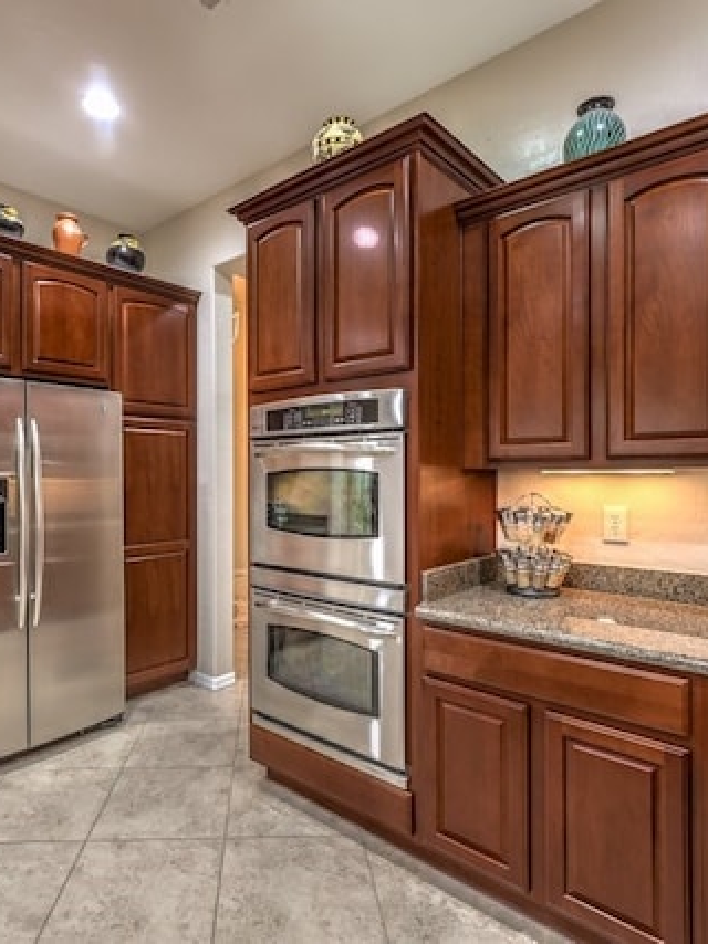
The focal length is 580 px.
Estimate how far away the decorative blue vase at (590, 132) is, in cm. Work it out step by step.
Edge pixels: (561, 150), (625, 126)
Physical span ≈ 22.9 cm
Span in the image = √((625 - 561)² + (150 - 126)²) = 68 px
Distance from the camera = focal length · physical span / span in the image = 580 · 22.9 / 68 = 195.3 cm
